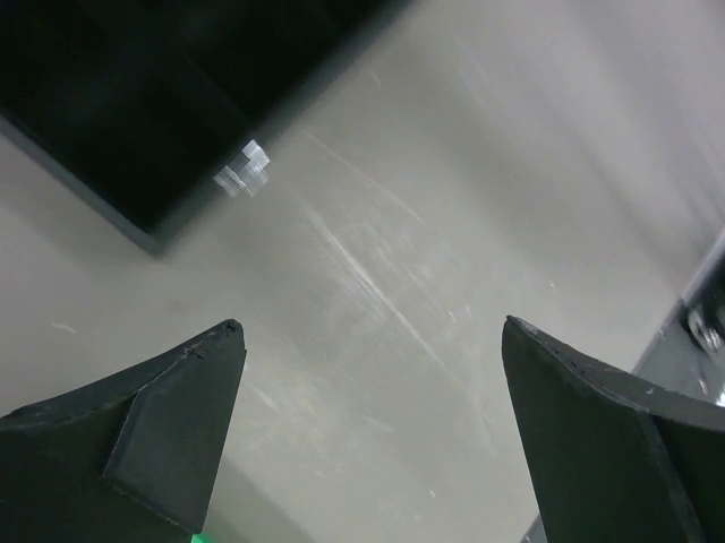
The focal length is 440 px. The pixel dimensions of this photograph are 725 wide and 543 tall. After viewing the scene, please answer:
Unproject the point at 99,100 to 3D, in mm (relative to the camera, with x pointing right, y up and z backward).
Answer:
(-152, 97, -247)

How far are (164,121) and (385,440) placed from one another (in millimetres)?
266

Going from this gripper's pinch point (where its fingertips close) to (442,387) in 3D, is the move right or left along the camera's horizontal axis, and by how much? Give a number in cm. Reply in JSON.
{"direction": "right", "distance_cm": 5.9}

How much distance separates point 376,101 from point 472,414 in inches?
10.47

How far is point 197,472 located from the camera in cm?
11.1

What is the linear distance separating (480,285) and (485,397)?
9.5 cm

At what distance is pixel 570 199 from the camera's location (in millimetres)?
418

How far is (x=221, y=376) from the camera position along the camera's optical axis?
0.128 m

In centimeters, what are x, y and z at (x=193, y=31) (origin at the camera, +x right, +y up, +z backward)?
(-10.7, 14.8, -26.8)

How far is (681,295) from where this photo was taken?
0.474 m

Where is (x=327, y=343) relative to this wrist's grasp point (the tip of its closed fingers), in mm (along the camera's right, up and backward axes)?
(-30, -33, -173)

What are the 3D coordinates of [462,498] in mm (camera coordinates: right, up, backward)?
(77, -185, -360)

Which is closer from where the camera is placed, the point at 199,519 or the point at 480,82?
the point at 199,519

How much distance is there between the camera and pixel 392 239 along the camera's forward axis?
346mm

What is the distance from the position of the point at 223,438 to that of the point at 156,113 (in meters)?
0.207

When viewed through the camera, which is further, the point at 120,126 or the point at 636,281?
the point at 636,281

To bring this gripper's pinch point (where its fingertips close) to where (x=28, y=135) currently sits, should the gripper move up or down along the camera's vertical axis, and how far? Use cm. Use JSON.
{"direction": "up", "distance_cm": 8.0}

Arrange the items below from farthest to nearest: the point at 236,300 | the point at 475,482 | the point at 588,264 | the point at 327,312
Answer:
1. the point at 588,264
2. the point at 475,482
3. the point at 327,312
4. the point at 236,300

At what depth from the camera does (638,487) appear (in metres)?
0.072

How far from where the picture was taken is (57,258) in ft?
0.856

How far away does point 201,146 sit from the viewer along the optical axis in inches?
9.98

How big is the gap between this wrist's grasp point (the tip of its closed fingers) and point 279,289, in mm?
174

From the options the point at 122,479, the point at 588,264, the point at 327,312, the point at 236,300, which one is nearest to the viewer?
the point at 122,479

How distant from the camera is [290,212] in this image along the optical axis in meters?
0.316

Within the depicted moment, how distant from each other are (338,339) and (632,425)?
0.263m

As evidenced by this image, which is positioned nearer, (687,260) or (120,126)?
(120,126)

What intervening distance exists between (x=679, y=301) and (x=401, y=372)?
13.31 inches
